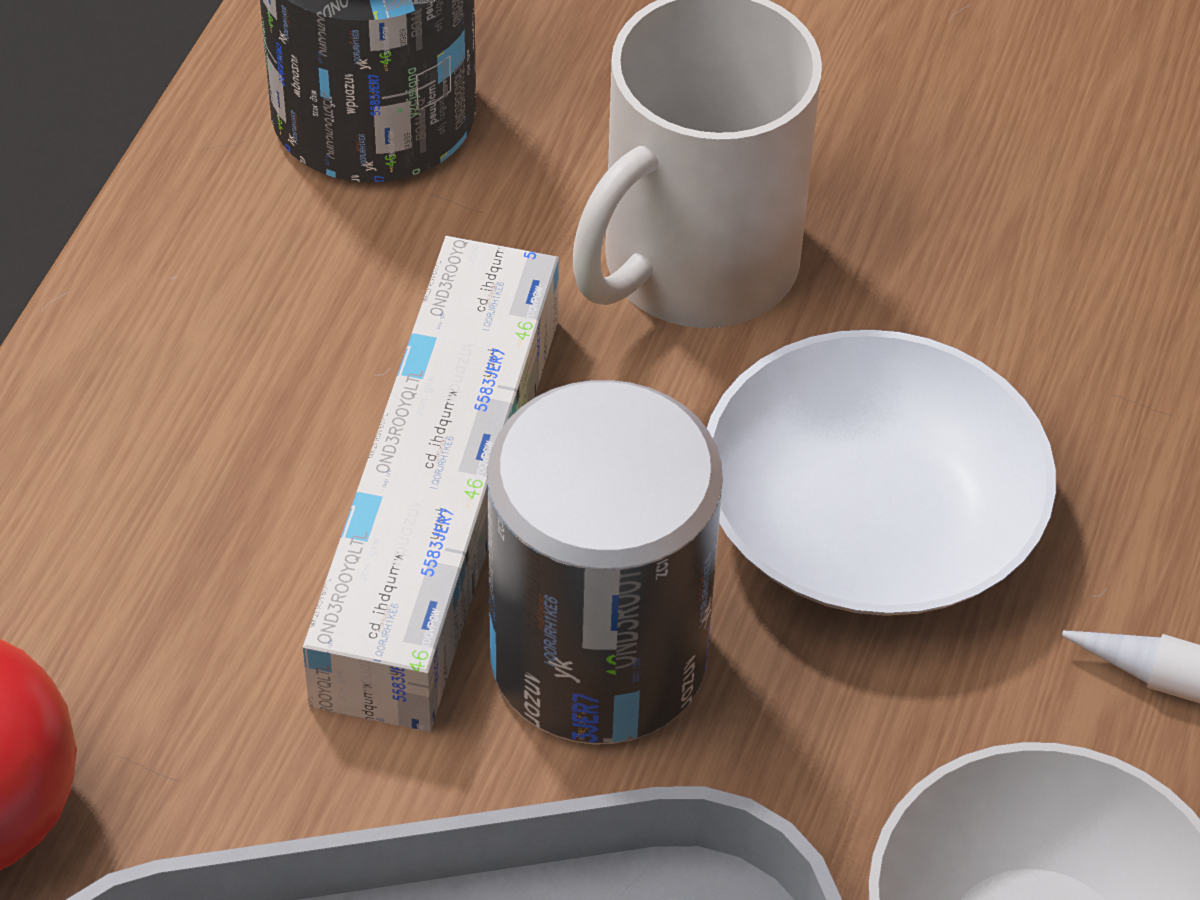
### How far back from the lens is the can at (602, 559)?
Approximately 92.8 centimeters

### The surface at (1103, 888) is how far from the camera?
Approximately 97.8 centimeters

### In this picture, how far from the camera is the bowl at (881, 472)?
Approximately 108.1 centimeters

